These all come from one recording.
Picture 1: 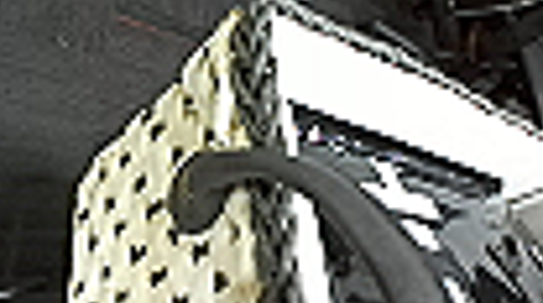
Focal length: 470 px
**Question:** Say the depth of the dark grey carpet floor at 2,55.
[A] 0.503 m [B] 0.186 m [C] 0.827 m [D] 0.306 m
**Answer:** C

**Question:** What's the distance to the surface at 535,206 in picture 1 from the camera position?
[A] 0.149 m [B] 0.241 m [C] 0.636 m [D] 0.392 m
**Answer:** D

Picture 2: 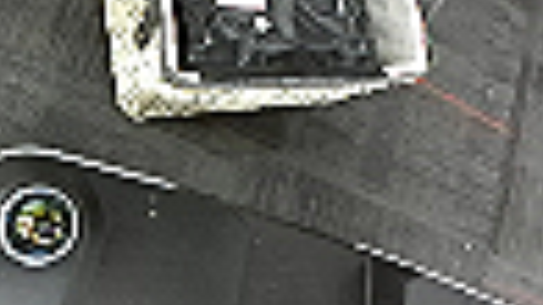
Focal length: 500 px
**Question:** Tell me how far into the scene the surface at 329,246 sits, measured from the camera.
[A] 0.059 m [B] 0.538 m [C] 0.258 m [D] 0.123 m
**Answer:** B

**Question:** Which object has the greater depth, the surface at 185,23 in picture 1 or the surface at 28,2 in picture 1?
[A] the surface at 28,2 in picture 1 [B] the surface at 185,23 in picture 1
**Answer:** B

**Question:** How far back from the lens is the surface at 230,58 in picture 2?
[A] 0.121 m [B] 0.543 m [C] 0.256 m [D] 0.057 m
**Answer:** B

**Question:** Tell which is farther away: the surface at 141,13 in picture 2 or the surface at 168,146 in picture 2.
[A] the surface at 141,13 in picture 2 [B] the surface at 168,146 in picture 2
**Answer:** B

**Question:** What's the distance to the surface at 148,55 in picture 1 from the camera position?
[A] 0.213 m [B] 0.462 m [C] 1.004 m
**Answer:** C

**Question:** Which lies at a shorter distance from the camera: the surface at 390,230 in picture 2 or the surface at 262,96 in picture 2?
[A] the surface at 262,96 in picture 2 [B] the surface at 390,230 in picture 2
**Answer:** A

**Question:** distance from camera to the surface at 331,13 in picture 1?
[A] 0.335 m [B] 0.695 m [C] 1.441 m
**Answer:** C

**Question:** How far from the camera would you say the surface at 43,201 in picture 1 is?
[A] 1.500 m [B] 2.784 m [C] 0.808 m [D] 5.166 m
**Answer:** C

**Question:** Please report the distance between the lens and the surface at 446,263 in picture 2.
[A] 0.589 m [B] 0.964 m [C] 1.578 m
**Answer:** B

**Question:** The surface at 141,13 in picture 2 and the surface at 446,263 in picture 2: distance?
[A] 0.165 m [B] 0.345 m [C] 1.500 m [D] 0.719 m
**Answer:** D

